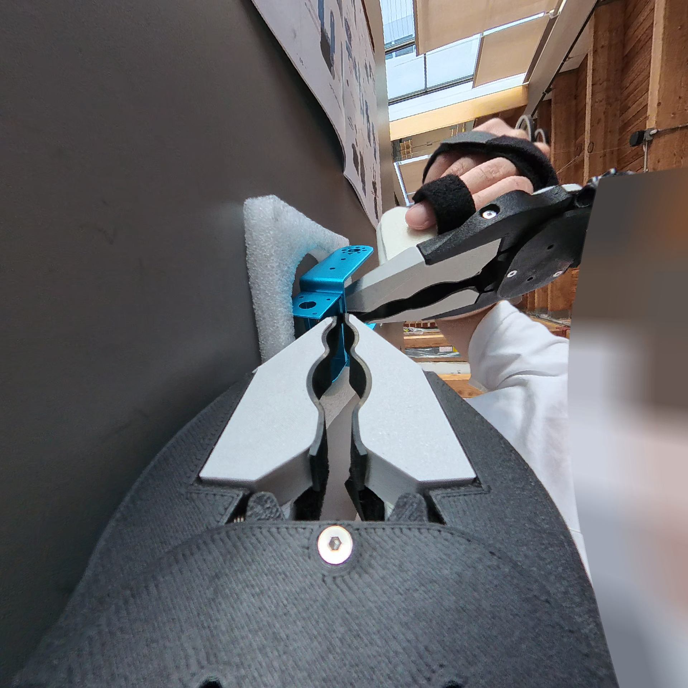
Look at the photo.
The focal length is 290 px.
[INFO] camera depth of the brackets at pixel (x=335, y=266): 16.0 cm
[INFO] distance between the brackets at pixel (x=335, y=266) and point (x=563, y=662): 15.3 cm
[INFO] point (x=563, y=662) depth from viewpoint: 3.8 cm
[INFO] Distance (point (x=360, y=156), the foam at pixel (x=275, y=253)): 27.2 cm
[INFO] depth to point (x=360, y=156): 32.5 cm
